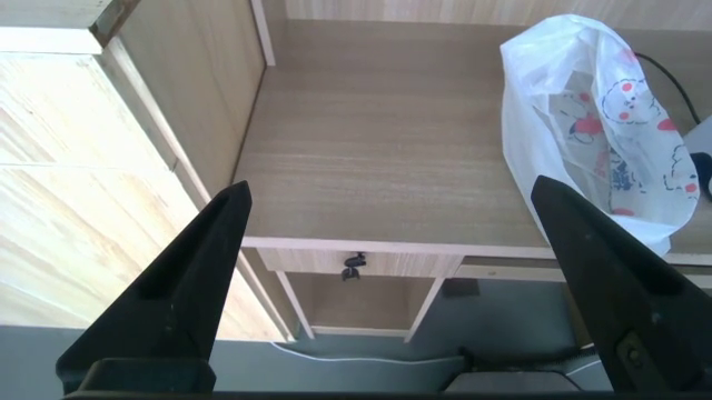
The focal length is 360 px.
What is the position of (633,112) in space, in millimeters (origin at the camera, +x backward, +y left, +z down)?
(-503, -384, -132)

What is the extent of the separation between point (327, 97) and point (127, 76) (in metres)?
0.333

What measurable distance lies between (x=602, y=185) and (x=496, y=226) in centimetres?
16.8

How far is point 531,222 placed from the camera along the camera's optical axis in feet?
1.525

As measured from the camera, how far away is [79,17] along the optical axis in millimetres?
246

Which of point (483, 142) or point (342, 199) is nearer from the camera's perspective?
point (342, 199)

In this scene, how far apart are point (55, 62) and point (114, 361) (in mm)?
287

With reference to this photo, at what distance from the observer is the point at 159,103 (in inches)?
12.60

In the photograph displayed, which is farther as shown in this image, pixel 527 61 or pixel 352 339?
pixel 352 339

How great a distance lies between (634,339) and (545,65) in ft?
1.871

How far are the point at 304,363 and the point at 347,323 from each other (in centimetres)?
18.5

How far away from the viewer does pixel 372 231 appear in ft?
1.485

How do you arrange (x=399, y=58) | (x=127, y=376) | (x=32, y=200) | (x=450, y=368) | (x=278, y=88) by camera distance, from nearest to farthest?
(x=127, y=376) < (x=32, y=200) < (x=278, y=88) < (x=399, y=58) < (x=450, y=368)

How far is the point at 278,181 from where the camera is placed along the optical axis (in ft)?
1.616

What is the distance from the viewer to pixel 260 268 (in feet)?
2.116

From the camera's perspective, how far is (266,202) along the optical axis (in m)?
0.474

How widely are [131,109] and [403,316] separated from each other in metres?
0.845

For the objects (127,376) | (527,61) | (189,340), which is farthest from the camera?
(527,61)

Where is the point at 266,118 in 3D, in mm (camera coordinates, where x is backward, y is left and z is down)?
(-555, 128, -134)

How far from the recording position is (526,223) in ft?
1.520

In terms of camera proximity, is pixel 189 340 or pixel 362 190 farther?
pixel 362 190

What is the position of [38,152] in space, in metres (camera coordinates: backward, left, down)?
(-0.350, 0.295, -0.053)

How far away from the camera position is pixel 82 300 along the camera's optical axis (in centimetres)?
75.6
